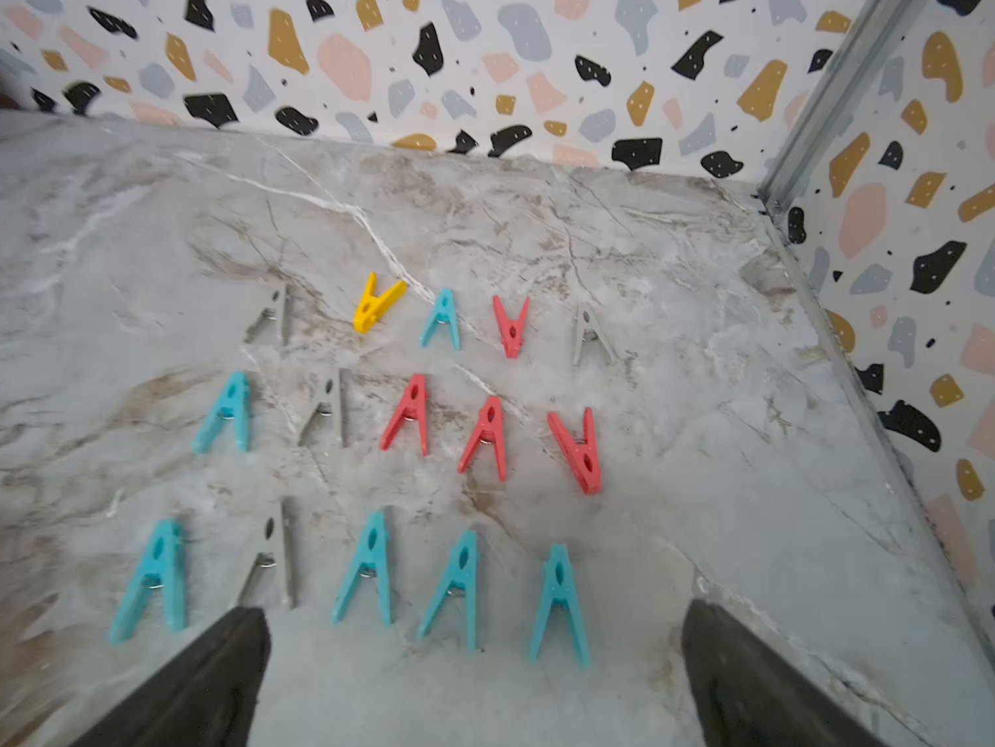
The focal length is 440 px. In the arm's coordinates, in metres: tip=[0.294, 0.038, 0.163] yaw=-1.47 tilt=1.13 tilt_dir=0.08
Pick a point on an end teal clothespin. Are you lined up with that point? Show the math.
End teal clothespin: pixel (462, 565)
Where the gripper would land if it went straight down: (465, 697)
Error right in the picture ≈ -0.003 m
Error up in the picture ≈ 0.056 m
Picture right, in the arm's axes = (cos(yaw), sin(yaw)) = (cos(-1.47), sin(-1.47)) = (0.101, -0.995)
Picture up, in the arm's axes = (-sin(yaw), cos(yaw)) = (0.995, 0.101)
Move = error right · picture right + error up · picture up = -0.003 · (0.101, -0.995) + 0.056 · (0.995, 0.101) = (0.055, 0.009) m
Goal = tip + move = (0.294, 0.038) + (0.055, 0.009) = (0.349, 0.047) m
Distance to move = √(0.055² + 0.009²) = 0.056 m
Lined up (within 0.02 m)? 0.056 ≥ 0.02, so no
